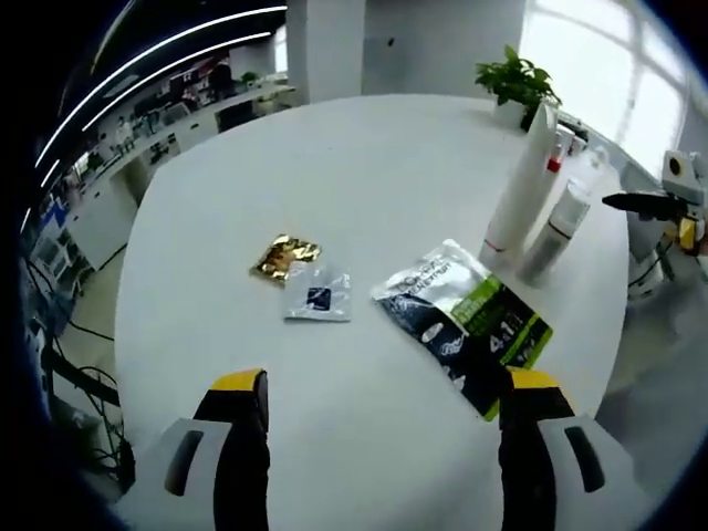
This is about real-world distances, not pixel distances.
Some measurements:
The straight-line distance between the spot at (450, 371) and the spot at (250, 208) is 33 centimetres.
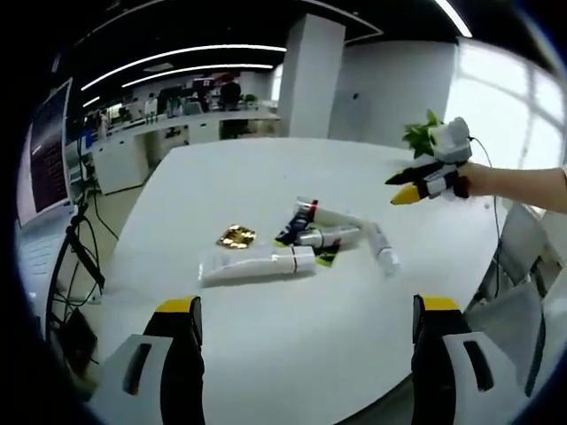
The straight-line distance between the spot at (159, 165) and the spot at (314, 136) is 262 centimetres.
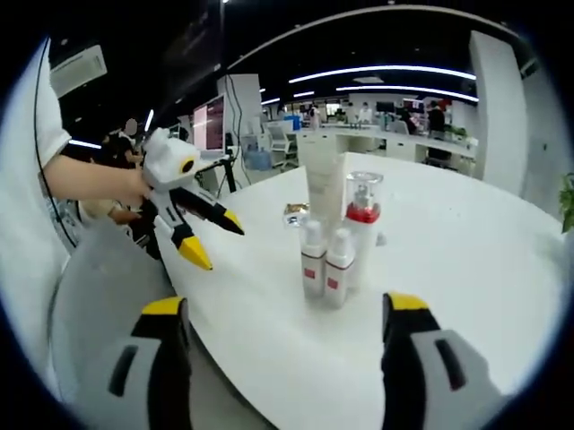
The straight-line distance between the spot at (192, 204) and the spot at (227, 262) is 13 centimetres.
